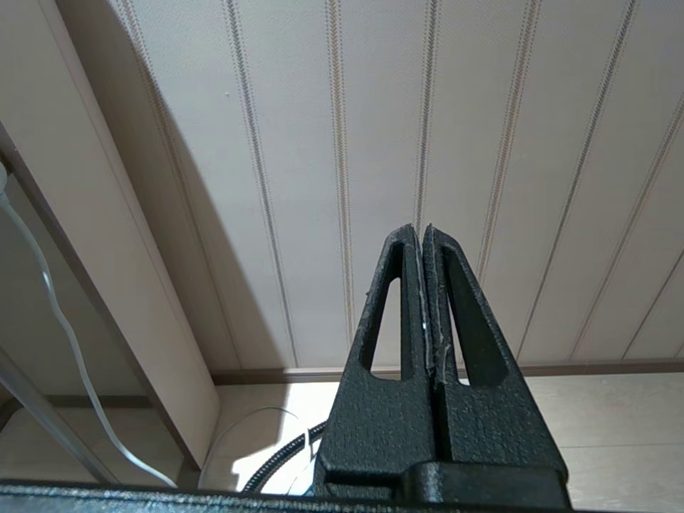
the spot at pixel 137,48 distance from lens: 18.4 inches
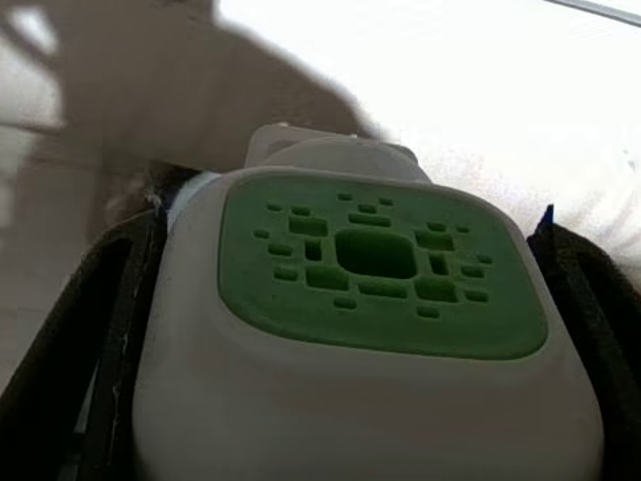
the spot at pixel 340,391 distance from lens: 3.0 inches
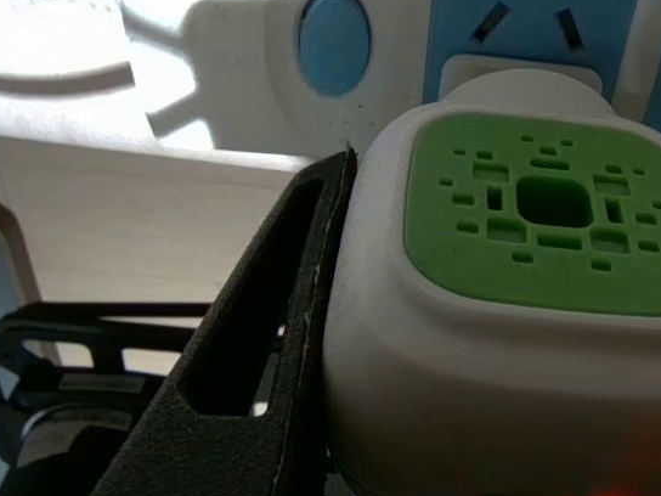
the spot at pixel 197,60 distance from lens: 6.2 inches
